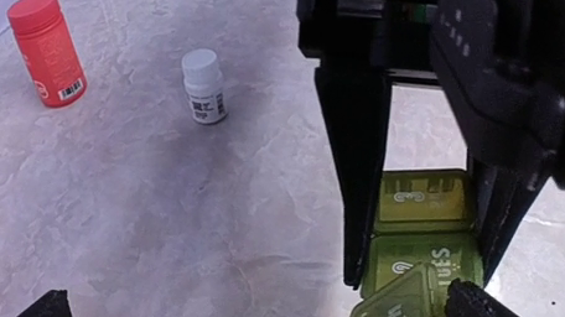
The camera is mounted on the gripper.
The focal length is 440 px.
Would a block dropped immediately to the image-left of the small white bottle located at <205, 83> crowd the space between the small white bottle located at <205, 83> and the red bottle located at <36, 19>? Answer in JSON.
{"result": "yes"}
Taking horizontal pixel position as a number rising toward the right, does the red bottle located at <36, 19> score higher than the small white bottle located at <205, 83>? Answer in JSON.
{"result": "no"}
